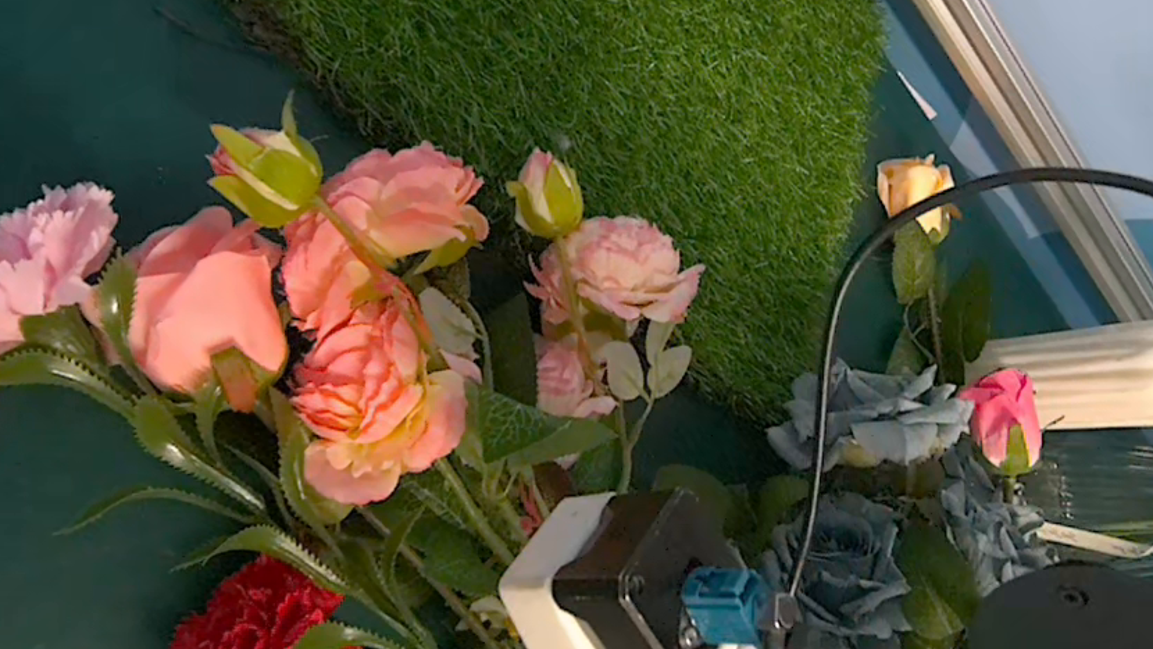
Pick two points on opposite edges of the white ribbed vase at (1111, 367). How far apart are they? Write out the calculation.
Physical size ~ 5.6 cm
Edges: (1110, 324), (1113, 426)
Size in the image = sqrt((1113 - 1110)**2 + (426 - 324)**2) = 102 px
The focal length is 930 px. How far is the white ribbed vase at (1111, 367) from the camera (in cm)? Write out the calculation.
Distance from the camera = focal length * physical size / size in the image = 930 * 5.6 / 102 = 51.1 cm
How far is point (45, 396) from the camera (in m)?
0.28
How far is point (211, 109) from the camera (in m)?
0.33
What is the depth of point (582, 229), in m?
0.37
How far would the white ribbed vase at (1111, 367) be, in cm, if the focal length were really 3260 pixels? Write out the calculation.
Distance from the camera = focal length * physical size / size in the image = 3260 * 5.6 / 102 = 179.0 cm
